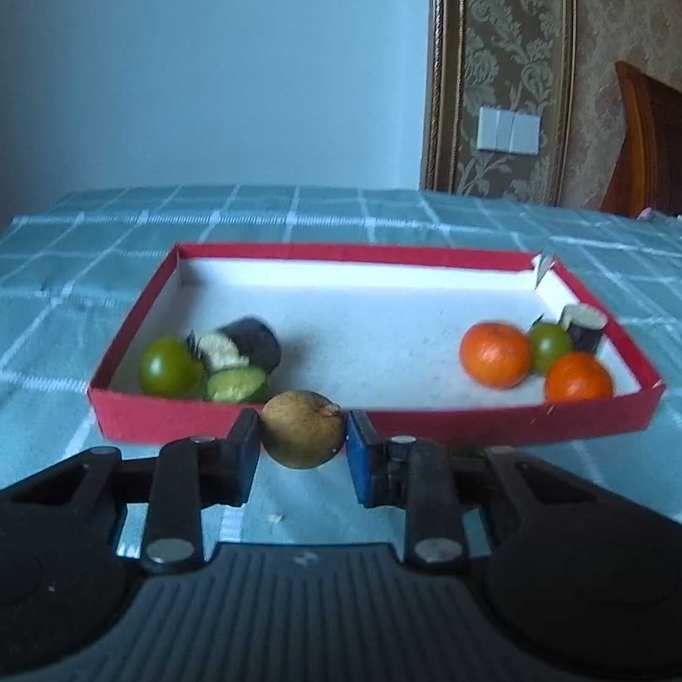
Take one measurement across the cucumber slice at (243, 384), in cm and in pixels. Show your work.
Real span ≈ 2.9 cm
Endpoints: (205, 387), (267, 383)
Span in the image = √((267 - 205)² + (387 - 383)²) = 62 px
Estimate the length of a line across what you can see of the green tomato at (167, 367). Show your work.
Real span ≈ 3.4 cm
Endpoints: (138, 365), (204, 370)
Span in the image = √((204 - 138)² + (370 - 365)²) = 66 px
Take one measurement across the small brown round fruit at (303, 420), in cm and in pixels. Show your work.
Real span ≈ 2.5 cm
Endpoints: (303, 390), (303, 469)
Span in the image = 469 - 390 = 79 px
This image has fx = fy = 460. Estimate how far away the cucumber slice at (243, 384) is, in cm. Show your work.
Depth = focal length × real span / span in the image = 460 × 2.9 / 62 = 21.5 cm
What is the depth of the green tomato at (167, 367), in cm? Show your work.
Depth = focal length × real span / span in the image = 460 × 3.4 / 66 = 23.7 cm
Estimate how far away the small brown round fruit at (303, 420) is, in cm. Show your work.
Depth = focal length × real span / span in the image = 460 × 2.5 / 79 = 14.6 cm
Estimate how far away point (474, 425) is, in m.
0.19
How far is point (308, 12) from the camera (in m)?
0.73
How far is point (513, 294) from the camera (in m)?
0.36
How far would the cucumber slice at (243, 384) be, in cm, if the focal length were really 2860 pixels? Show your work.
Depth = focal length × real span / span in the image = 2860 × 2.9 / 62 = 133.8 cm
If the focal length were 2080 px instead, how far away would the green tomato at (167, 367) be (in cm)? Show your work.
Depth = focal length × real span / span in the image = 2080 × 3.4 / 66 = 107.2 cm
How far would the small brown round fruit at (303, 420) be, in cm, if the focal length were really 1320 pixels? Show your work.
Depth = focal length × real span / span in the image = 1320 × 2.5 / 79 = 41.8 cm
